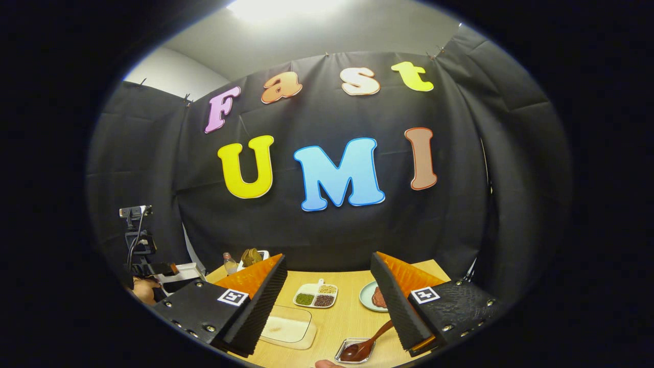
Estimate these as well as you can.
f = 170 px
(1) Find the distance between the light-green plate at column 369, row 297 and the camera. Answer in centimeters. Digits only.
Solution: 44.9
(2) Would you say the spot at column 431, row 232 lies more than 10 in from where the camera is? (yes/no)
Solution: Yes.
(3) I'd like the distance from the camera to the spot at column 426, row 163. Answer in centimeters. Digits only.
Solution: 64.0
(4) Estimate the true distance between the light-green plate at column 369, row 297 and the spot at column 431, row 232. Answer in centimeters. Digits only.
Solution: 43.7
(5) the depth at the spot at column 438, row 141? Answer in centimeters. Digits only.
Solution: 63.3
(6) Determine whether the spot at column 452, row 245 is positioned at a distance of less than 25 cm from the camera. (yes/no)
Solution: No.
